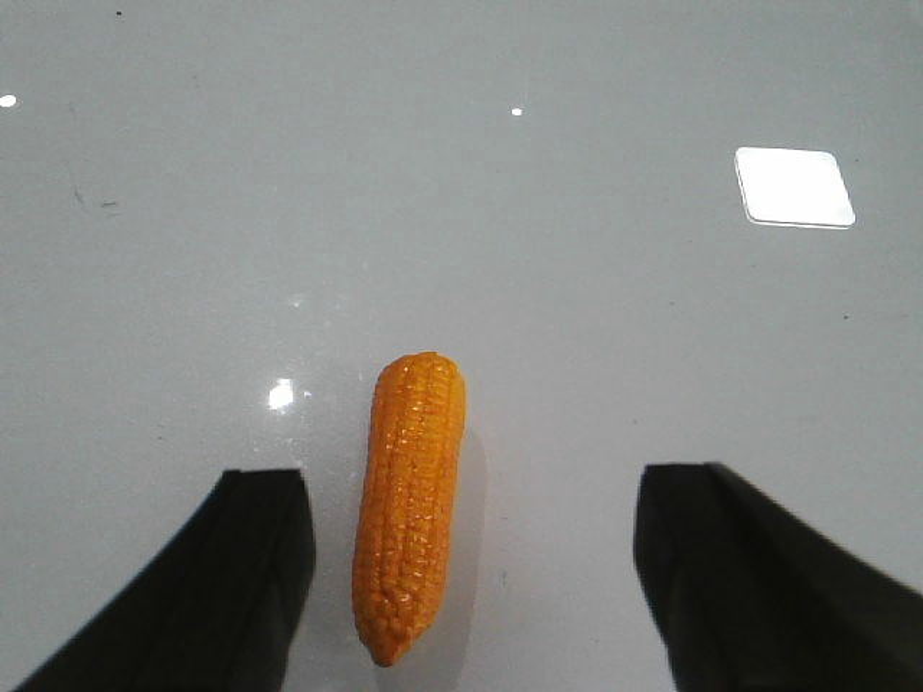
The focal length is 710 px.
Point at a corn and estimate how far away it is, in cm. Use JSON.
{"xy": [418, 410], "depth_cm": 31.9}
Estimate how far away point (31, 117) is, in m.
0.50
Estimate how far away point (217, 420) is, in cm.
36.3
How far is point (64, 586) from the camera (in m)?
0.31
